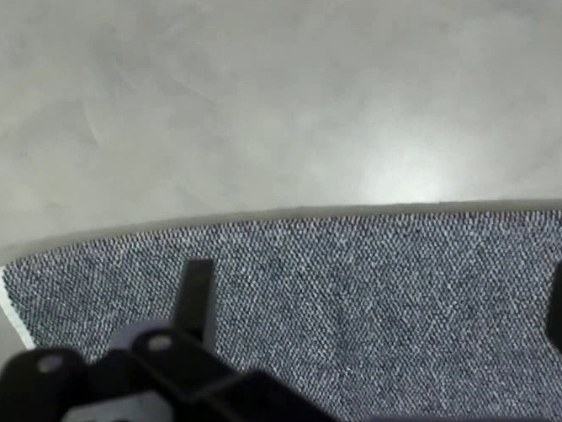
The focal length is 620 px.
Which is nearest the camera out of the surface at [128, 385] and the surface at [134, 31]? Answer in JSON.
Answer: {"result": "surface at [128, 385]"}
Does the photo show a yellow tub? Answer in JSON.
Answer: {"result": false}
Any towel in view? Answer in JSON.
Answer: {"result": true}
